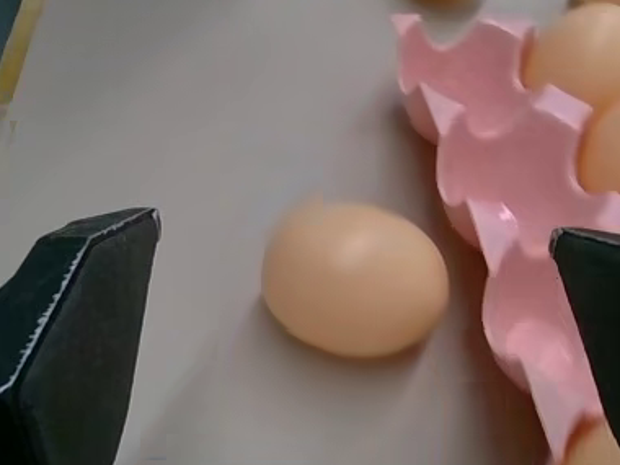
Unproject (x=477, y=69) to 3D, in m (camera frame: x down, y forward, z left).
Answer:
(-0.059, 0.229, -0.060)

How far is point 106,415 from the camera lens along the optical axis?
77 millimetres

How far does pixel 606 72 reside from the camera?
21.4 centimetres

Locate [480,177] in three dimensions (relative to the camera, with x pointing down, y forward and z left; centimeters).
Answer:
(-1.8, 20.5, -5.5)

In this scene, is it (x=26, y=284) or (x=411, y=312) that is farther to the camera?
(x=411, y=312)

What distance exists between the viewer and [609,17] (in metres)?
0.218

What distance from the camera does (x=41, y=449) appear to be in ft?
0.200

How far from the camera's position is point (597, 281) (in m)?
0.090

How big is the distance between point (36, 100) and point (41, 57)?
20 mm

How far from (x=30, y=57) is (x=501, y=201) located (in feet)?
0.537

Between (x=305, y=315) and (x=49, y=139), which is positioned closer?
(x=305, y=315)

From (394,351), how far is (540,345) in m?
0.037

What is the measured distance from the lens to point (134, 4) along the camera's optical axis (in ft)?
0.791

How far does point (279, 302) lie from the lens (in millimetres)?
157

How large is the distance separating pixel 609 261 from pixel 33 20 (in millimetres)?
213

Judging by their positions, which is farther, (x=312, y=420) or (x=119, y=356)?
(x=312, y=420)

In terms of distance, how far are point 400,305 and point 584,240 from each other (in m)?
0.067

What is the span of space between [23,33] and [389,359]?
0.166 metres

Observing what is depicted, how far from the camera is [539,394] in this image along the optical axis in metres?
0.145

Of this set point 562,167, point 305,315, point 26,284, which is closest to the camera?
point 26,284

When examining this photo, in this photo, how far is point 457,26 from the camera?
0.275m

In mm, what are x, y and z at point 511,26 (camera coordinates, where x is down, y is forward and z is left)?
(-74, 226, -72)

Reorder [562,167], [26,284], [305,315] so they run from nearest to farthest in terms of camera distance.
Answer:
[26,284], [305,315], [562,167]
